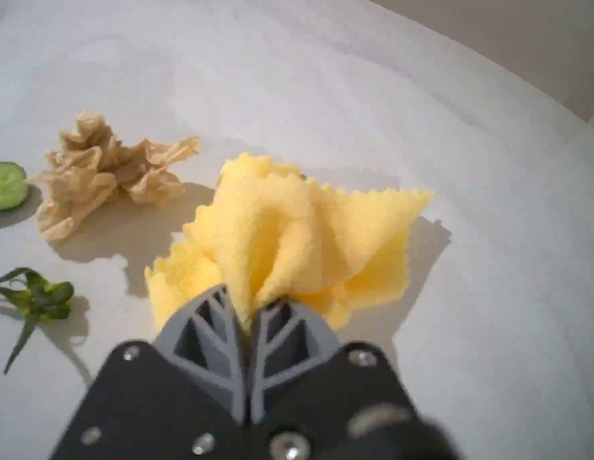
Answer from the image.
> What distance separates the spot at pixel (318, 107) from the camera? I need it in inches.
10.4
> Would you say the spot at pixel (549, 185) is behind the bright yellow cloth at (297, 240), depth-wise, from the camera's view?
yes
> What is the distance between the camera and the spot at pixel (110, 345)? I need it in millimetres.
112
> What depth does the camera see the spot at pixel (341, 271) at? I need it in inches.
4.5
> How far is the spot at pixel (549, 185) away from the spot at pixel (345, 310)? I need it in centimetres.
34.2
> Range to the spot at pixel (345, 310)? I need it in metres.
0.126
